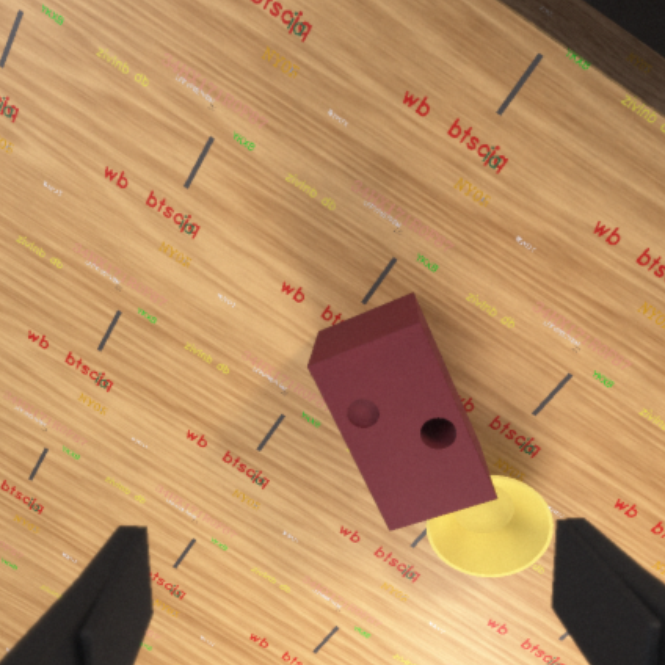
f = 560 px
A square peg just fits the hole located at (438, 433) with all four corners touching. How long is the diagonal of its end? 24 mm
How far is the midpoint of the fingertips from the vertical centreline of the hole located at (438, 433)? 108 mm
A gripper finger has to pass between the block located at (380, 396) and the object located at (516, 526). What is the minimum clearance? 5 mm
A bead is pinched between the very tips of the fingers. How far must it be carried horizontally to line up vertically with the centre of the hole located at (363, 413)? 85 mm
